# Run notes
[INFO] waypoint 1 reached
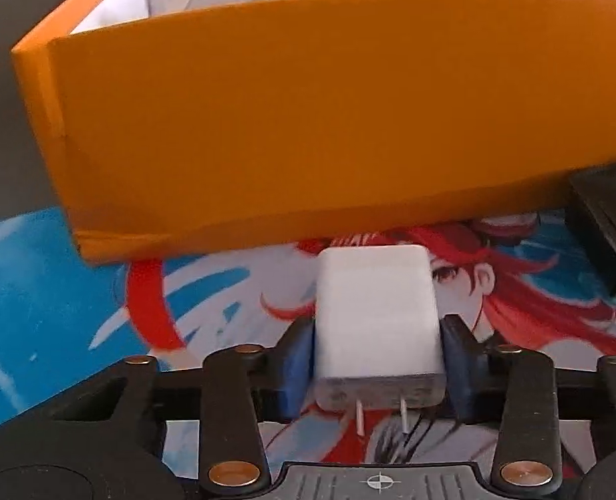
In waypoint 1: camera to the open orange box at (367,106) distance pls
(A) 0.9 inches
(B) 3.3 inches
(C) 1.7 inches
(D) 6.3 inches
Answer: D
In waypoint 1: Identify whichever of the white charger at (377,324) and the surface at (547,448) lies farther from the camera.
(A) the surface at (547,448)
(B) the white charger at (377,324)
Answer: B
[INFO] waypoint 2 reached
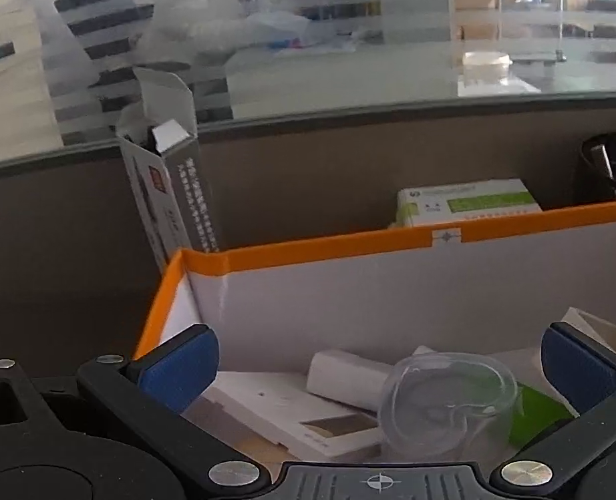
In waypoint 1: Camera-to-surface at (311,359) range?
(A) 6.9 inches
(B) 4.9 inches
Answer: B
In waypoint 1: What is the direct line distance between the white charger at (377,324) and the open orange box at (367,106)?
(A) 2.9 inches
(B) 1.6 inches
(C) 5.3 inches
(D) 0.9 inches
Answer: A
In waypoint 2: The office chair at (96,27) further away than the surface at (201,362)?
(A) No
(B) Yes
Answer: B
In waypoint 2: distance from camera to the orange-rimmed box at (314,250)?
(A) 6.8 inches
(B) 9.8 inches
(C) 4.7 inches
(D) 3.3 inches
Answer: B
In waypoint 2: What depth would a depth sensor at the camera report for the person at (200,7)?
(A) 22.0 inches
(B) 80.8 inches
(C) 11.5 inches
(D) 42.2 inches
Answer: C
